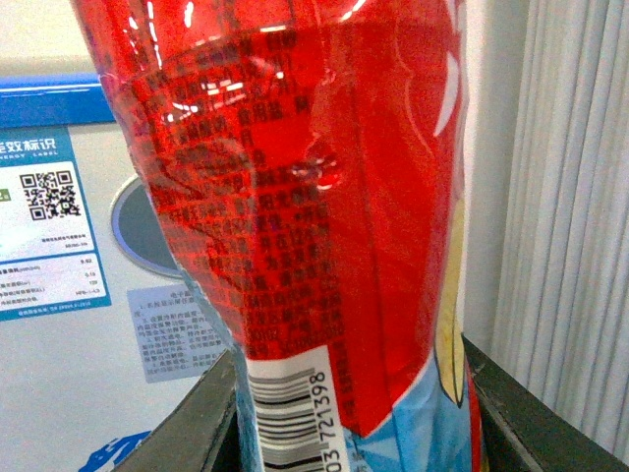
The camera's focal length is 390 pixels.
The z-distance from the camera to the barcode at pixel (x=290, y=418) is 62 mm.
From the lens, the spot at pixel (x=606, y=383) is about 558 mm away.
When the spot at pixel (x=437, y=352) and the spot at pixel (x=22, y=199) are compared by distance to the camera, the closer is the spot at pixel (x=437, y=352).
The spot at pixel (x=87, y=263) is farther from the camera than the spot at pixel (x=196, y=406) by 189 mm.
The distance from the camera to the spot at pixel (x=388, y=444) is 64 mm.
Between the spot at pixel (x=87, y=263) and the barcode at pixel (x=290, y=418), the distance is 246 mm.
